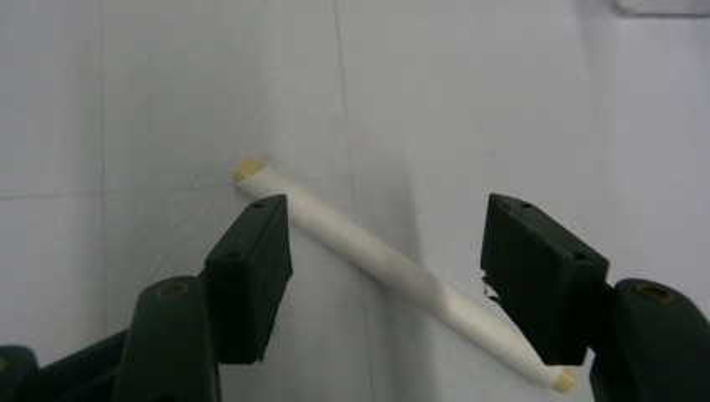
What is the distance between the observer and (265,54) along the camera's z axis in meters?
0.148

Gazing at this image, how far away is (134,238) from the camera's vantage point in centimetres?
13.4

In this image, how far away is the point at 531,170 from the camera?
0.513ft

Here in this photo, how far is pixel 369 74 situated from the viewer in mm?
152

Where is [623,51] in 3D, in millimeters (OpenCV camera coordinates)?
(126, -70, 169)

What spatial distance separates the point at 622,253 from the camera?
15.7 cm

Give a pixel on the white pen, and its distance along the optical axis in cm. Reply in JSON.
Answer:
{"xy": [377, 260], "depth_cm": 14.3}

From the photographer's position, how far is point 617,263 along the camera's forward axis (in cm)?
15.6

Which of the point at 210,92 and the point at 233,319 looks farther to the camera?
the point at 210,92

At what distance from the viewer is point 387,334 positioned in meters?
0.141

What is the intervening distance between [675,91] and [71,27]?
26.2cm

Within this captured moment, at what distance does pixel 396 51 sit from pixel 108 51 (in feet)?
0.375

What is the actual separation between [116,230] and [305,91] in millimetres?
89

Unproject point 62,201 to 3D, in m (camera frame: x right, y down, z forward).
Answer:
(-0.106, 0.001, 0.132)

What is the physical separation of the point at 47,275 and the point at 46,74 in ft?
0.246

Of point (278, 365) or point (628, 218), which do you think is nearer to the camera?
point (278, 365)

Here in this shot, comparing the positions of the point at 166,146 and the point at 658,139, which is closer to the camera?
the point at 166,146

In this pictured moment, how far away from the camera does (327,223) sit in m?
0.142
